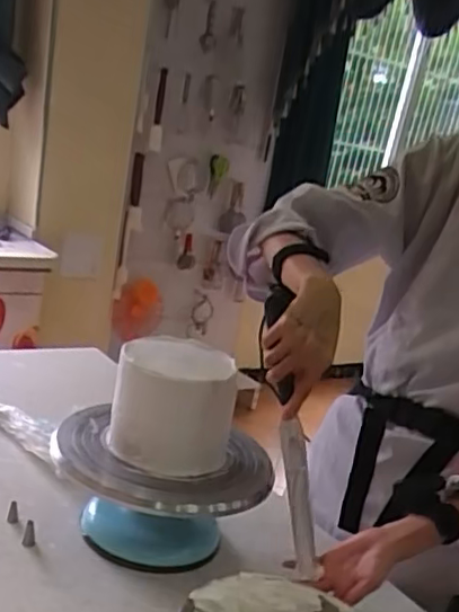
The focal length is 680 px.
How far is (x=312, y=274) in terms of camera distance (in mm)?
776

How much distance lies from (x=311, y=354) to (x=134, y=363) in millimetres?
225

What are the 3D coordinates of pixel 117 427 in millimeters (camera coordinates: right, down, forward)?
(-141, 154, 842)

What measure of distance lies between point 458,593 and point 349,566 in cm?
20.3

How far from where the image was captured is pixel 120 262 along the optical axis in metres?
2.87

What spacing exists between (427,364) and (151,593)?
18.71 inches

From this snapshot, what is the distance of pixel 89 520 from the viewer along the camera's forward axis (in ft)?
3.03

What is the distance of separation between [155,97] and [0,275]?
2.928 feet

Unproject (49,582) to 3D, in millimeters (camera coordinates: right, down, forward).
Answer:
(-218, 333, 776)

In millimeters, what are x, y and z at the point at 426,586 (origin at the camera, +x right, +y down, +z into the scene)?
(270, 385, 918)

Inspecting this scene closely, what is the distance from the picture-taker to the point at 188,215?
9.250 ft

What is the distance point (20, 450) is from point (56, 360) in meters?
0.40

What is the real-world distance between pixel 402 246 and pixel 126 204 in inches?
77.66

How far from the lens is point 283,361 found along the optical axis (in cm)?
73.9

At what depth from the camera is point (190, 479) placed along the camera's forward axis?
82.6 cm

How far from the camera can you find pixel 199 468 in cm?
83.3

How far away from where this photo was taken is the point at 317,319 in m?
0.73

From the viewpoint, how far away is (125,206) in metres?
2.81
